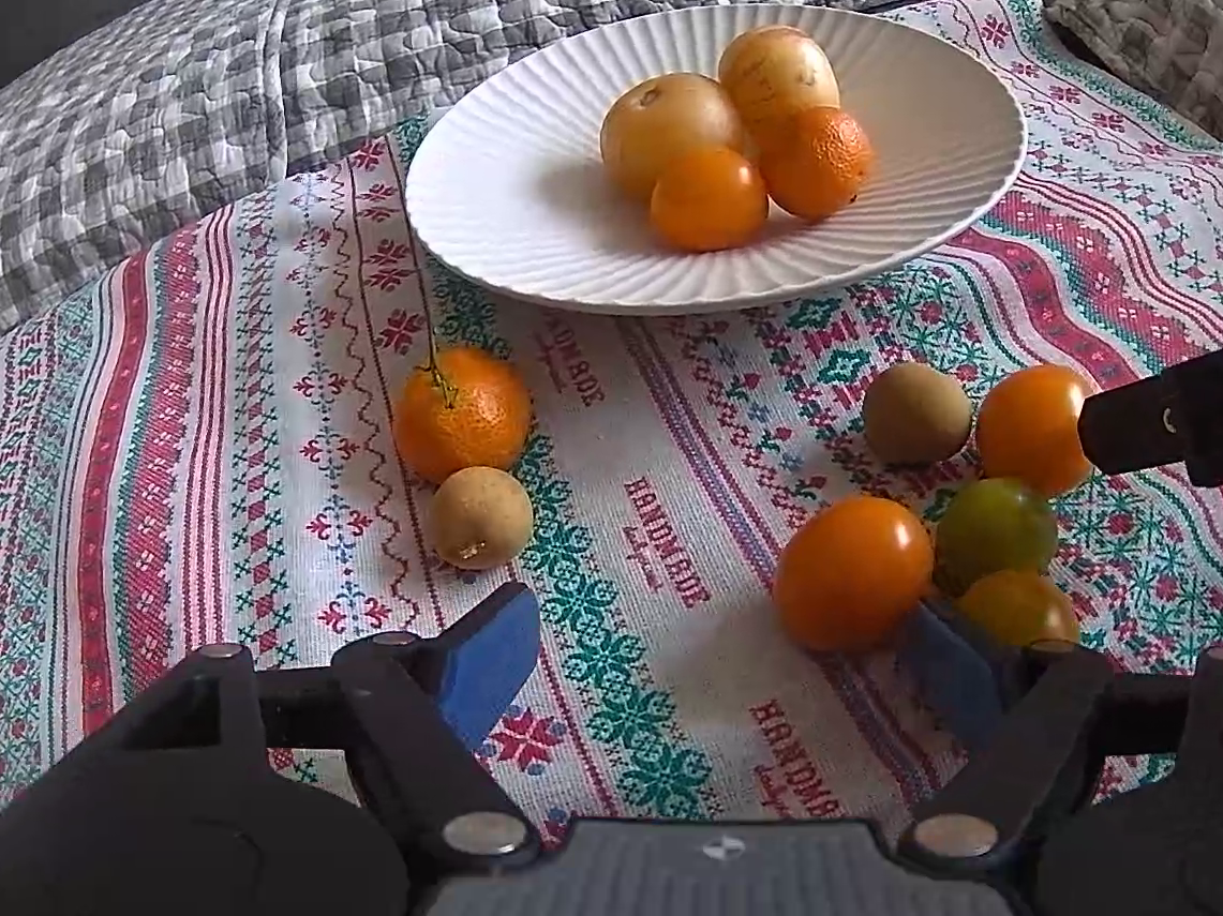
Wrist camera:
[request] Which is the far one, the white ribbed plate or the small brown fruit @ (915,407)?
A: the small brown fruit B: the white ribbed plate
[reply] B
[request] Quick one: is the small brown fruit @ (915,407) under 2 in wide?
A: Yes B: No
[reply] A
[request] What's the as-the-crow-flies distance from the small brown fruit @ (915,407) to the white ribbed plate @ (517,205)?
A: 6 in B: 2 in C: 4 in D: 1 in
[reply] A
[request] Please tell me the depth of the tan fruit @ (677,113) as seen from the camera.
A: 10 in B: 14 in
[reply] A
